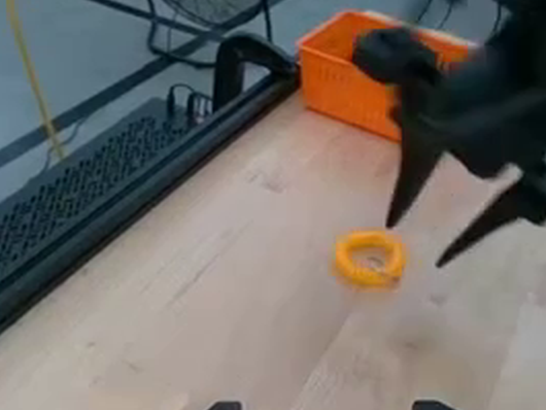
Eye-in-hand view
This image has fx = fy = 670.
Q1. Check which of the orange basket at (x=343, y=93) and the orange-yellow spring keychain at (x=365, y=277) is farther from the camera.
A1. the orange basket

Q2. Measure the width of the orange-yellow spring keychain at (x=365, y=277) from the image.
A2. around 4.6 cm

